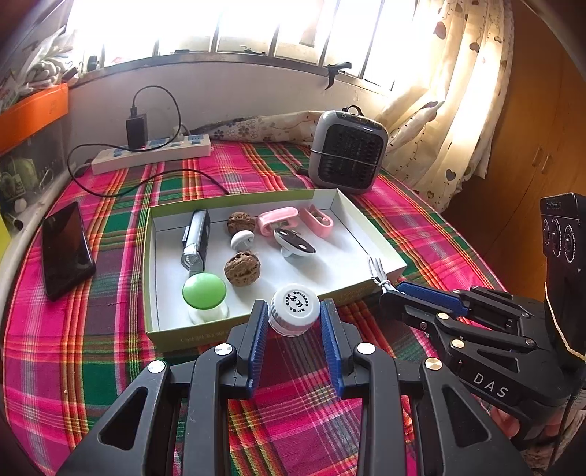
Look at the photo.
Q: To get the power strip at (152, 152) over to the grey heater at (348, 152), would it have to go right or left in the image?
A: Right.
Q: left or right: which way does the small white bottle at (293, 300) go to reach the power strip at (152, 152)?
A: Left.
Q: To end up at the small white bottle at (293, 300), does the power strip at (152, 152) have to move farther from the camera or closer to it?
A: Closer.
